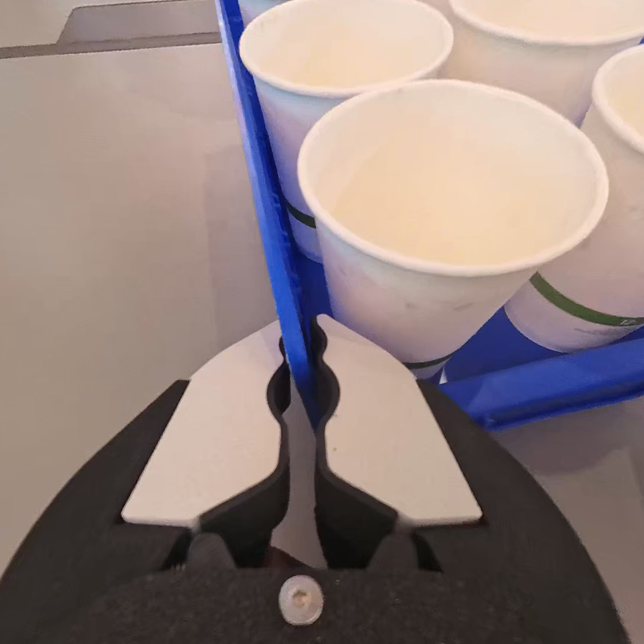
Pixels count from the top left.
**Question:** Depth of the blue plastic bin at 606,376 from the viewer? Give it in inches.
**Answer:** Judging by eye, the blue plastic bin at 606,376 is 5.6 inches from the camera.

**Question:** In three-dimensional space, how far apart are the grey table at 37,194 and the blue plastic bin at 606,376? Give it in inches.
**Answer:** A straight line from the grey table at 37,194 to the blue plastic bin at 606,376 would be 14.8 inches long.

**Question:** What distance is the grey table at 37,194 from the camera at? Give it in inches.
**Answer:** The distance between the lens and the grey table at 37,194 is 11.1 inches.

**Question:** camera to point 30,390 distance pls
Give it in inches.
**Answer:** Seen from the camera, point 30,390 lies at a depth of 7.7 inches.

**Question:** distance between point 30,390 and point 8,342? Give it in inches.
**Answer:** The actual distance between point 30,390 and point 8,342 is close to 1.6 inches.

**Question:** Based on this photo, what's the distance between point 451,514 and point 97,362? Give it in inches.
**Answer:** The straight-line distance between point 451,514 and point 97,362 is 8.3 inches.

